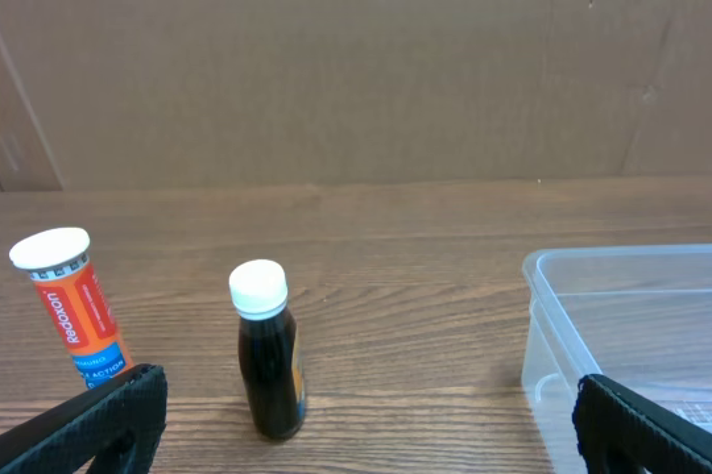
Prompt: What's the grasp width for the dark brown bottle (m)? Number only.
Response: 0.033

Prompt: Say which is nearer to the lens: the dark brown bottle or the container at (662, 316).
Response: dark brown bottle

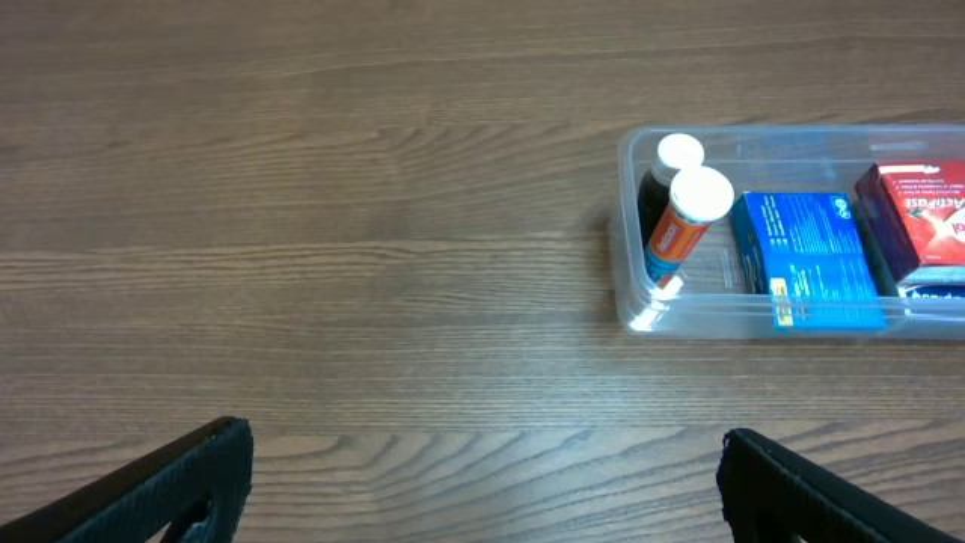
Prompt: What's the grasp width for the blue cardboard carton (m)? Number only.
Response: 0.084

